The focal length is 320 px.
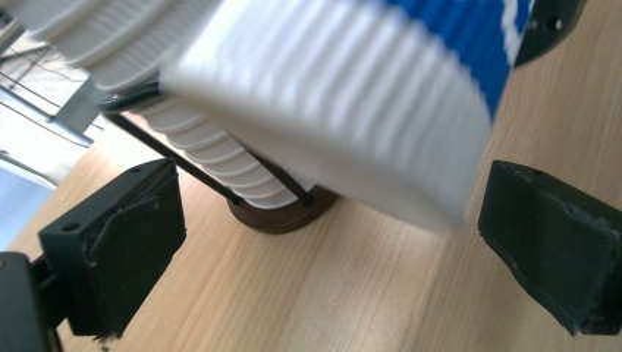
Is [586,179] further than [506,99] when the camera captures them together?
No

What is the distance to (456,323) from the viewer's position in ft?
0.491

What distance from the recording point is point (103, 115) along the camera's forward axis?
6.07 inches

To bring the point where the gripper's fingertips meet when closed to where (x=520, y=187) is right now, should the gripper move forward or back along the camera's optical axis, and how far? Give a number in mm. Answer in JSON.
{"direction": "back", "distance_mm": 30}

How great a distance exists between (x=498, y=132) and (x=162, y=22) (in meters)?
0.184

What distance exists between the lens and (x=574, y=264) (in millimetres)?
64

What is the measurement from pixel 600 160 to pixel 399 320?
0.418 ft

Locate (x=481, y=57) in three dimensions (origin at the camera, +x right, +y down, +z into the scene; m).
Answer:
(0.035, -0.024, 0.065)

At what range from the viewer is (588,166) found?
0.515 feet

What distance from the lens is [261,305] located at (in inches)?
7.98

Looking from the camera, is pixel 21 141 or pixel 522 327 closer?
pixel 522 327

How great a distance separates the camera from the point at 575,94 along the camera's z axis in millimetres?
178

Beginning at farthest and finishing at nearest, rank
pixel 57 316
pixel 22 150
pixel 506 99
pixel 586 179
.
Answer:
pixel 22 150 > pixel 506 99 > pixel 586 179 > pixel 57 316

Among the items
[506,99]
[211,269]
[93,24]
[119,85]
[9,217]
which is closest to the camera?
[93,24]

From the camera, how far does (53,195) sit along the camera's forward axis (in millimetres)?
441

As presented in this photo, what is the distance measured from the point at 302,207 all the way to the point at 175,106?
0.103 m

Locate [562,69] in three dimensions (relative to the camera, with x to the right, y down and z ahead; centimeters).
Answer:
(15.1, -6.4, 19.0)

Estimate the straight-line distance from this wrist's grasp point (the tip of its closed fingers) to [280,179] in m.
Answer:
0.082

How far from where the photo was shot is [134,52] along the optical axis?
0.407ft

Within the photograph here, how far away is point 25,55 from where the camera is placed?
2538 mm

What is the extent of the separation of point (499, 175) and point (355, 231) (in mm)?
121

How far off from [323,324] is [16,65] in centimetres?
342.1

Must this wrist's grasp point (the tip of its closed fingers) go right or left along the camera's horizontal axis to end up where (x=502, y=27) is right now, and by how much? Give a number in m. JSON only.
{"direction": "right", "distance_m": 0.035}

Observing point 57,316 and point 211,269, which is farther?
point 211,269

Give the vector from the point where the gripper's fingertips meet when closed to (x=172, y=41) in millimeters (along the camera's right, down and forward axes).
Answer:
(-60, -49, 20)

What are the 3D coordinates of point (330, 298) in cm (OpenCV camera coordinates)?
(1.1, 7.1, 18.4)

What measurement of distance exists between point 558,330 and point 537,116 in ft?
0.375
